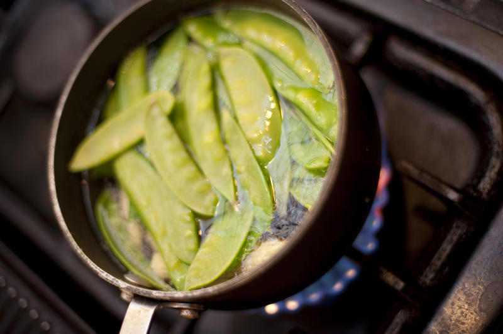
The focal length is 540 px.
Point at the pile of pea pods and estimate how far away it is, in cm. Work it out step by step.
Location: (210, 144)
Endpoints: (127, 269), (295, 22)
Span in pixels = sqrt((295 - 127)**2 + (269 - 22)**2) = 299 px
Physical span ~ 15.2 cm
Depth = focal length * physical span / span in pixels = 540 * 15.2 / 299 = 27.5 cm
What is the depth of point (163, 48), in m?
0.310
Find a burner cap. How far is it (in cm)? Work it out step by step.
Location: (51, 50)
Endpoints: (26, 96), (77, 6)
Span in pixels = sqrt((77 - 26)**2 + (96 - 6)**2) = 103 px
Physical span ~ 7.4 cm
Depth = focal length * physical span / span in pixels = 540 * 7.4 / 103 = 38.8 cm
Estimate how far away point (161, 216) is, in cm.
27.1
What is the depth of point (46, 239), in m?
0.351
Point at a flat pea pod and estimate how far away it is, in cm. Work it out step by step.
Location: (205, 122)
Endpoints: (188, 49), (230, 201)
Span in pixels = sqrt((230 - 188)**2 + (201 - 49)**2) = 158 px
Physical span ~ 8.2 cm
Depth = focal length * physical span / span in pixels = 540 * 8.2 / 158 = 28.0 cm
